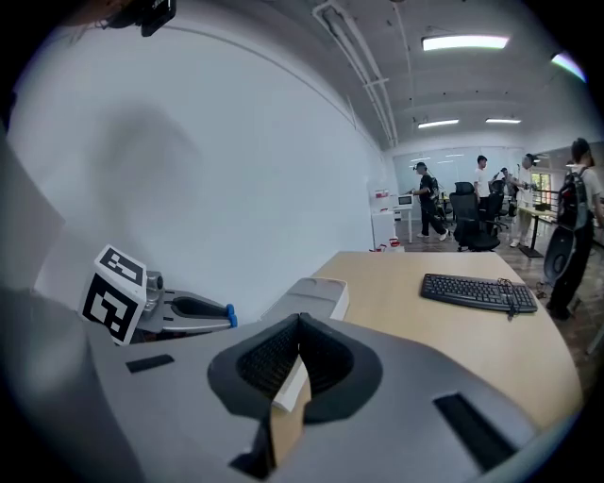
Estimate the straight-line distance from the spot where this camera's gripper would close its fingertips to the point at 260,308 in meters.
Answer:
0.47

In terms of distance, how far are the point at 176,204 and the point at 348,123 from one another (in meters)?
2.00

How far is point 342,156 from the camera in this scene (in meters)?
1.15

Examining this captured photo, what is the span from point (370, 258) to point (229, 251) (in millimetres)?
727

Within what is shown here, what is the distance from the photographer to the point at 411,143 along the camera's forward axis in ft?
10.71

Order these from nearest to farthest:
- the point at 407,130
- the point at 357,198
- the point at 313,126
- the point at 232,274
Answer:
1. the point at 232,274
2. the point at 313,126
3. the point at 357,198
4. the point at 407,130

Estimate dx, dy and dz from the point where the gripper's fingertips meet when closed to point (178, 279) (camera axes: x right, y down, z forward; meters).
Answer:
(-0.318, 0.043, 0.198)

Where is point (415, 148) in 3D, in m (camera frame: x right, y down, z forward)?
(3.526, -2.938, 3.234)

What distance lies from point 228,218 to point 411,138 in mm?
5567

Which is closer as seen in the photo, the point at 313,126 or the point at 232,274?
the point at 232,274

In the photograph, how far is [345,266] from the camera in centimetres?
76.0

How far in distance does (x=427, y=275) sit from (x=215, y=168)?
844mm

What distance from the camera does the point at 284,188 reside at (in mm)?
610

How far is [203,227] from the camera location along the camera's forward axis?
1.185 ft

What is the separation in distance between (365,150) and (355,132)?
443mm

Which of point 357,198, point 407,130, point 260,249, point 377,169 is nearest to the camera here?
point 260,249

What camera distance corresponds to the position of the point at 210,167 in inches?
14.44

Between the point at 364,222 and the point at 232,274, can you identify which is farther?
the point at 364,222

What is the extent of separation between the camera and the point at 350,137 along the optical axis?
1.41 metres

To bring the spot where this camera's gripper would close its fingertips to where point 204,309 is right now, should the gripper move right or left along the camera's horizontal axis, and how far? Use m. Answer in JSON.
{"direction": "left", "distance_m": 0.140}

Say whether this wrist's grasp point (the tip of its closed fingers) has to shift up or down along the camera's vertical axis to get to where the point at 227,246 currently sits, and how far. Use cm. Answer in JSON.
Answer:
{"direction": "up", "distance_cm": 4.3}

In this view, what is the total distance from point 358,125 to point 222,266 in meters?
2.57

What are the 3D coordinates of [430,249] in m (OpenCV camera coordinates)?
(2.266, 0.106, 2.008)

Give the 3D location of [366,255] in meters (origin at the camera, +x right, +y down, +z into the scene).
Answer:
(0.400, 0.072, 0.836)

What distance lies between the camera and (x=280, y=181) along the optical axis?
592 mm

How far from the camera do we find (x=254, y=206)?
494 mm

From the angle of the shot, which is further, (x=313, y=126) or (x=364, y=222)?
(x=364, y=222)
